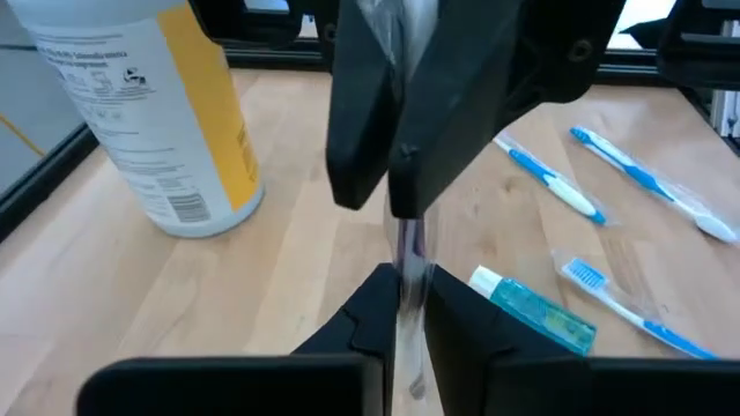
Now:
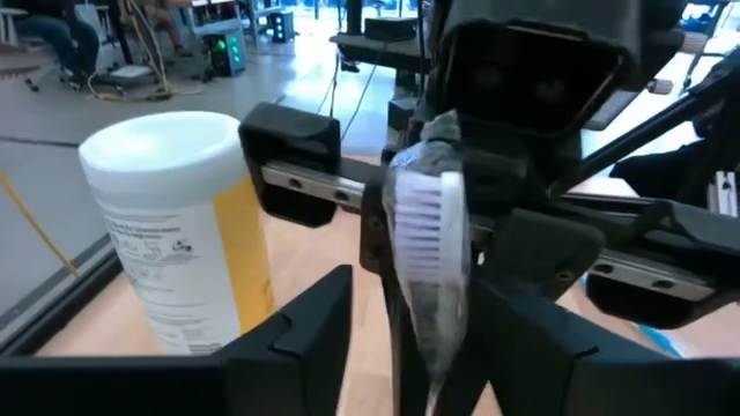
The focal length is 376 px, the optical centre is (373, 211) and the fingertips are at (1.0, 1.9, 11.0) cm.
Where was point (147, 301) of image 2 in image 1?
[113, 148]
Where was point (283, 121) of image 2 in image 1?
out of view
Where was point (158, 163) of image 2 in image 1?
out of view
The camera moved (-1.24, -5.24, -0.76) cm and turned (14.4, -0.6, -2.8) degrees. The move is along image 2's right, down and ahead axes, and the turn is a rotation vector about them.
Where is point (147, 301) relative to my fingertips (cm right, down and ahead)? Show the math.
Same point in image 1: (113, 148)
Lens distortion: small
With the camera's turn undone = (113, 148) rotated by (-14.4, 0.6, 2.8) degrees = (123, 231)
Parallax in y = 231 - 301 = -70 px
Pixels from centre = 231 - 211 = 20 px
Depth = (focal length * move down - pixels from centre * move ahead) / parallax = (376 * (-5.24) - 20 * (-0.76)) / (-70) = (-1970.24 - (-15.2)) / (-70) = -1955.04 / (-70) = 27.9 cm
Right of the camera = (x - centre x) * depth / focal length = (147 - 373) * 27.9 / 376 = -16.8 cm
Down from the camera = (y - centre y) * depth / focal length = (301 - 211) * 27.9 / 376 = 6.7 cm
From the fingertips = (right, down, depth) - fingertips = (-16.8, 6.7, 27.9) - (1.0, 1.9, 11.0) = (-17.8, 4.8, 16.9) cm
Would the fingertips close on that exact spot? no
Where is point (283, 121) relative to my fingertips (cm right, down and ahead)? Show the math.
Same point in image 1: out of view, so can't triangulate
Depth: about 12.9 cm
Right of the camera = (x - centre x) * depth / focal length = (283 - 373) * 12.9 / 376 = -3.1 cm
Down from the camera = (y - centre y) * depth / focal length = (121 - 211) * 12.9 / 376 = -3.1 cm
From the fingertips = (right, down, depth) - fingertips = (-3.1, -3.1, 12.9) - (1.0, 1.9, 11.0) = (-4.1, -5.0, 1.9) cm
Would the fingertips close on that exact spot? no
